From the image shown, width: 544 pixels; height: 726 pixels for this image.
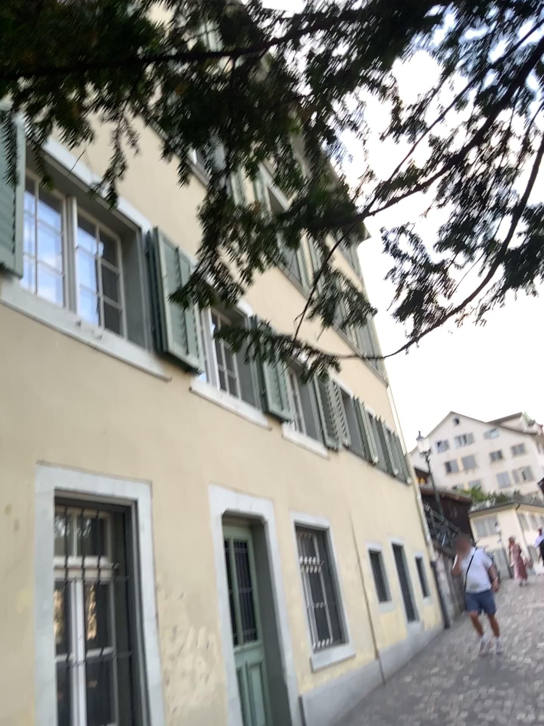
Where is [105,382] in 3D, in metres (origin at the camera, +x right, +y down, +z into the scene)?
(-1.19, 0.15, 4.28)

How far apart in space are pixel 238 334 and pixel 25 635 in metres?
2.29

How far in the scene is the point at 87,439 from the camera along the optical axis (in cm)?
395

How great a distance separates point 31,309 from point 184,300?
281cm

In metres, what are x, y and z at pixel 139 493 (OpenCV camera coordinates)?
(-0.94, 0.93, 4.25)

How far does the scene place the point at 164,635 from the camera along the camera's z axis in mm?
4160

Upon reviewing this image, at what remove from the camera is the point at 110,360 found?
14.5 ft

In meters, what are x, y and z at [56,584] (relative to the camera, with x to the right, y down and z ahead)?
(-1.30, 1.34, 3.63)

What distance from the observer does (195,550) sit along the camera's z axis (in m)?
4.77

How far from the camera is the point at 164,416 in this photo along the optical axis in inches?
195

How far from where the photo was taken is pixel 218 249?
3.86ft

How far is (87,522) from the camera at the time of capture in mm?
3932

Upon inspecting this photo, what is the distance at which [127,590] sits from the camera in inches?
160

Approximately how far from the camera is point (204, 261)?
3.94 feet
